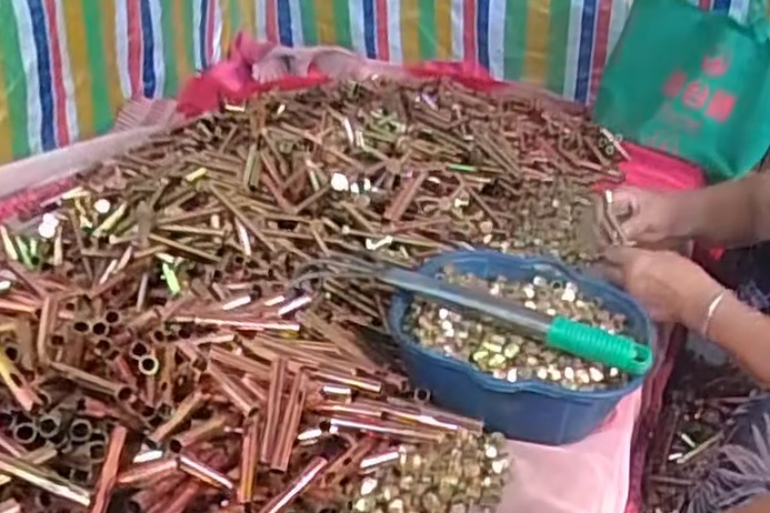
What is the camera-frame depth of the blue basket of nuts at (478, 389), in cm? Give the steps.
Edges: (392, 339), (657, 339)
Physical span across the line of sight ≈ 24.6 cm
Span in the image = 657 - 392 = 265 px
Focal length ≈ 800 px
Depth = focal length × physical span / span in the image = 800 × 24.6 / 265 = 74.3 cm
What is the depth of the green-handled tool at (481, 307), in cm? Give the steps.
Edges: (310, 262), (653, 359)
Physical span across the line of sight ≈ 31.8 cm
Span in the image = √((653 - 310)² + (359 - 262)²) = 356 px
Depth = focal length × physical span / span in the image = 800 × 31.8 / 356 = 71.5 cm
